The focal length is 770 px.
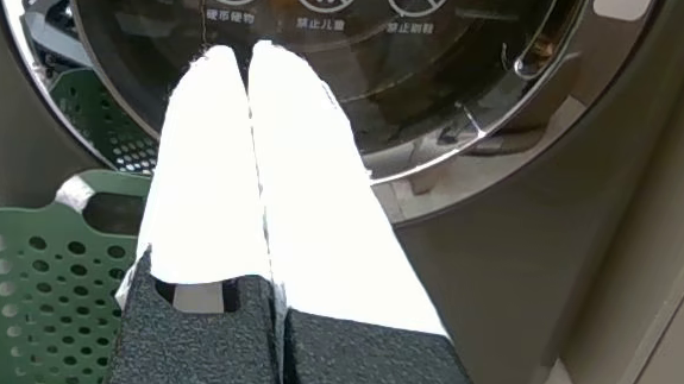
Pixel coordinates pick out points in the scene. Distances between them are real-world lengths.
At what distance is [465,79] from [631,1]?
138 millimetres

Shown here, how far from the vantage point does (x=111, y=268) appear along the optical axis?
2.454 ft

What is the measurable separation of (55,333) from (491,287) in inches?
17.98

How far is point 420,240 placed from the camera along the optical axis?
31.43 inches

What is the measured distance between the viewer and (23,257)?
2.407 ft

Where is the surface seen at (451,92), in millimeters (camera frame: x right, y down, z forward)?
(91, -88, 700)

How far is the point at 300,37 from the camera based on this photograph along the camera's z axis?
63.9 centimetres

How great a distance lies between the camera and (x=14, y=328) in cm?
78.3

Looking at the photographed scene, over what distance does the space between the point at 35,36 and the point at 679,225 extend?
64.6 centimetres

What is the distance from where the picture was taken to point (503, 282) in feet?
2.832

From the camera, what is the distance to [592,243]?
85.2 centimetres

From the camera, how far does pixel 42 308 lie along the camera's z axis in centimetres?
77.6

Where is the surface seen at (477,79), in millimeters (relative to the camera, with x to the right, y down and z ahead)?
(113, -99, 699)

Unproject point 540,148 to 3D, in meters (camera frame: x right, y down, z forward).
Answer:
(0.171, -0.042, 0.738)

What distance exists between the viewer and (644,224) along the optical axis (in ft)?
2.912
